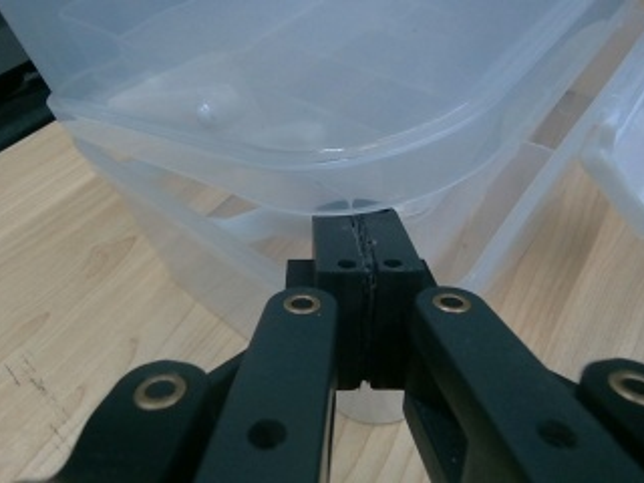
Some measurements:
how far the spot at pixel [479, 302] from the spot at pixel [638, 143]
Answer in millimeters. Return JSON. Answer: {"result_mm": 171}
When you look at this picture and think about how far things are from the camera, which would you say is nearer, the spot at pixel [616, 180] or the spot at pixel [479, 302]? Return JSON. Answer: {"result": "spot at pixel [479, 302]"}
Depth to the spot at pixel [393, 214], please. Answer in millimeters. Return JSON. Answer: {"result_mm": 125}
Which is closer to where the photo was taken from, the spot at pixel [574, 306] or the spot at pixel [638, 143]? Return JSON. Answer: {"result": "spot at pixel [638, 143]"}
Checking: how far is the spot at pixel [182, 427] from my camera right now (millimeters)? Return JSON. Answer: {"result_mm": 53}
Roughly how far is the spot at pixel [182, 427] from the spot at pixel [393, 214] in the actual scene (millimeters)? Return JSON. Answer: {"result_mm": 87}
